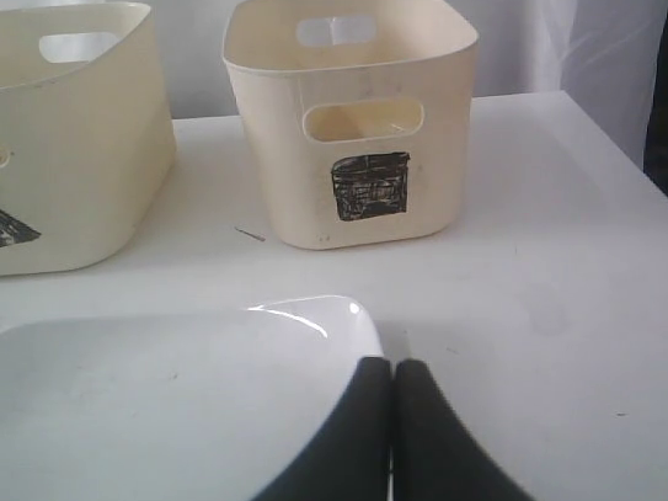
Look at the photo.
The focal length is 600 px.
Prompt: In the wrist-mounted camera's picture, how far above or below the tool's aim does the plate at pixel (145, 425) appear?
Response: down 5.5 inches

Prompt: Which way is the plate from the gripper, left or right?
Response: left

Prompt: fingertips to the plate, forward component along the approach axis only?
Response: about 6.9 inches

